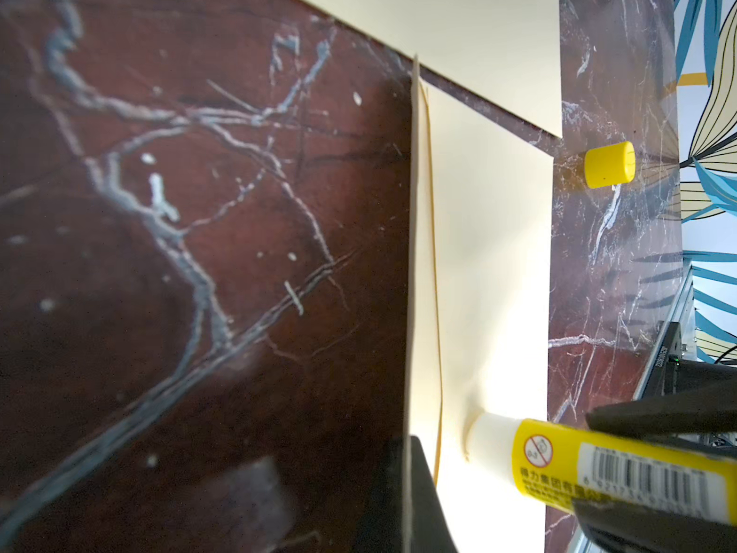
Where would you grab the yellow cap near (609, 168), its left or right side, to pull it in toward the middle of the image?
Left.

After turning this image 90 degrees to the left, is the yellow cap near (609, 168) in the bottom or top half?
Top.

